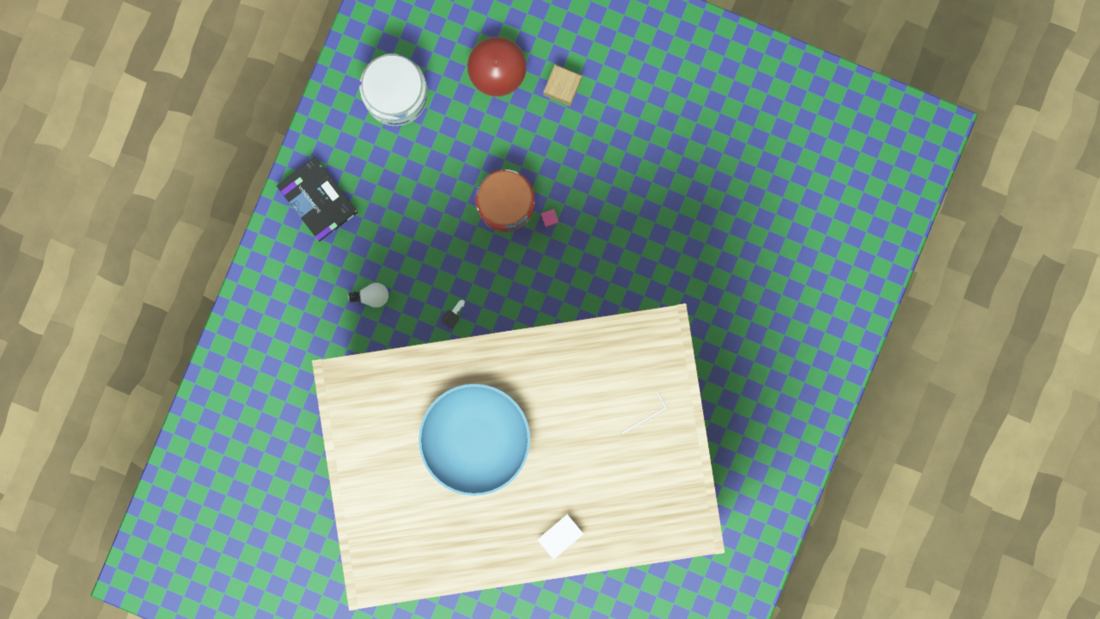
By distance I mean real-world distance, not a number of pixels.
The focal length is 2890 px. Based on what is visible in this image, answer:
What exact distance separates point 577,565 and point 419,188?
2.535 feet

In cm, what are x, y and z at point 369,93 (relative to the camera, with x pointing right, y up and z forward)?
(-23.7, 28.4, 380.0)

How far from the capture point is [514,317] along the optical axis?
12.765 feet

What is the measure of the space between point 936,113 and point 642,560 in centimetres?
91.1

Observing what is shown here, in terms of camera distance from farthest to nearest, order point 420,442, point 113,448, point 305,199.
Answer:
point 113,448
point 305,199
point 420,442

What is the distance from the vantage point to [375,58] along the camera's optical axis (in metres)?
3.821

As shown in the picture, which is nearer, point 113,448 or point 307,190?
point 307,190

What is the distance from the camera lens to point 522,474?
10.877 ft

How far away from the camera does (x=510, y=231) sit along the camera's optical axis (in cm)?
389.0

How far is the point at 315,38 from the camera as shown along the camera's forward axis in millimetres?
4727

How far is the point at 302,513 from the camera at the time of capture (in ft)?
12.721

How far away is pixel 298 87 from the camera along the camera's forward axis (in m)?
4.723

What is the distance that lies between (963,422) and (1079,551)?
0.280m

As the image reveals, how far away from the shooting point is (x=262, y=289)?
3892 mm

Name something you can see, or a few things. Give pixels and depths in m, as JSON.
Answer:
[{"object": "hex key", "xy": [649, 417], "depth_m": 3.316}, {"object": "block", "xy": [549, 218], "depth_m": 3.879}]

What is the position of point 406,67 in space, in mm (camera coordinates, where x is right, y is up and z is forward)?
(-189, 318, 3801)

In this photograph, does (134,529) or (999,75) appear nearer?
(134,529)

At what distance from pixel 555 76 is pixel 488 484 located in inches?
30.40
